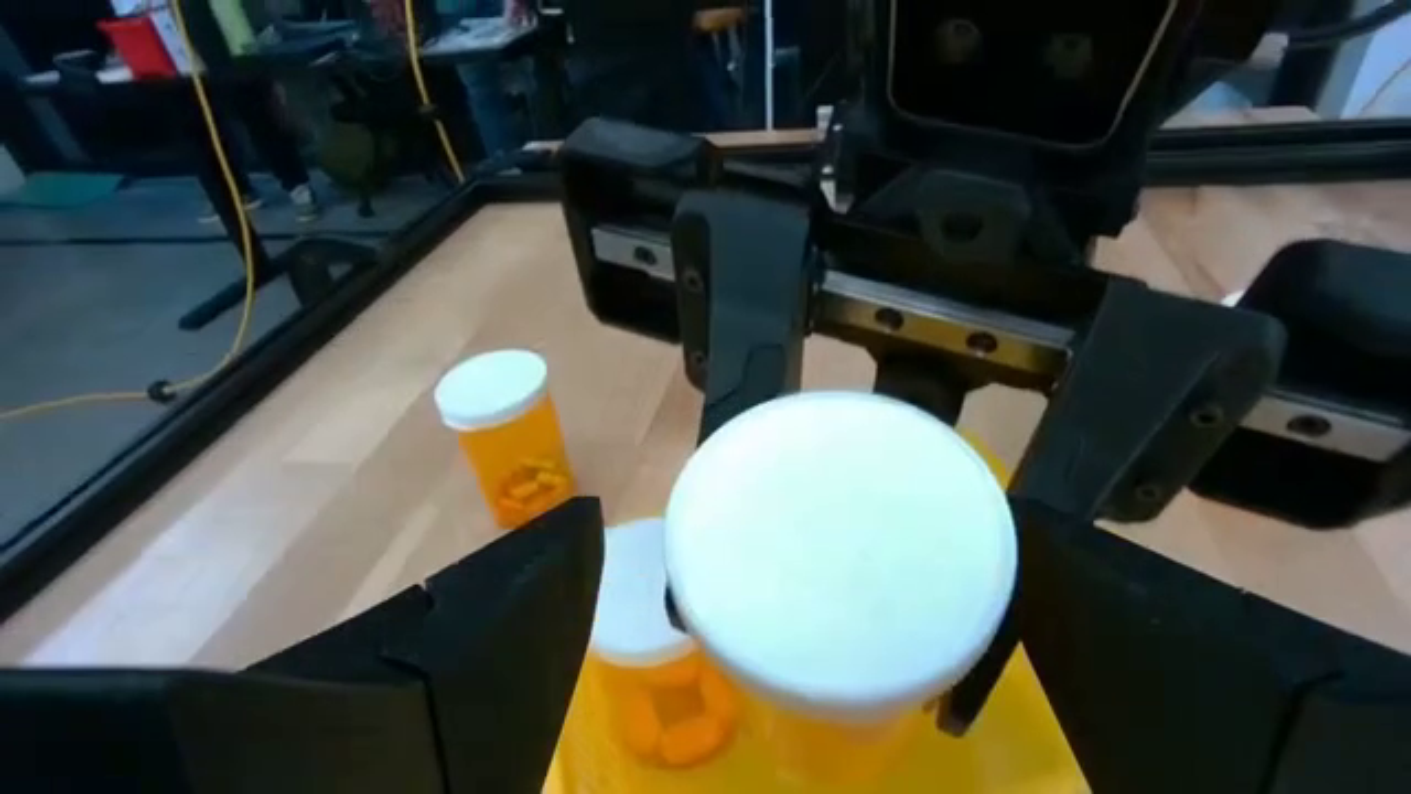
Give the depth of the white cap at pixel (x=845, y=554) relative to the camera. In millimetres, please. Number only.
84
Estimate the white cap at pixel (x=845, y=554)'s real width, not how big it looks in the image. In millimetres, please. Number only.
41
